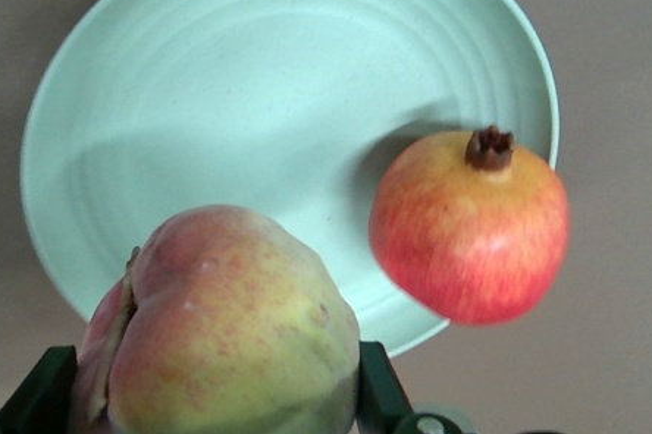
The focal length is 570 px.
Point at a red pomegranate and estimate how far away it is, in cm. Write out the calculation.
Location: (470, 229)
Opposite edges: (393, 161), (549, 285)
Apparent size = sqrt((549 - 393)**2 + (285 - 161)**2) = 199 px
Physical size ~ 7.4 cm
Depth = focal length * physical size / apparent size = 570 * 7.4 / 199 = 21.2 cm
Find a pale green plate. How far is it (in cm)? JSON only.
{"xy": [263, 66], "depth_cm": 23.5}
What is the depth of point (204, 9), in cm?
21.8
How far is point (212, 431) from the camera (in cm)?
11.3
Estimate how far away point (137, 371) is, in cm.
11.8
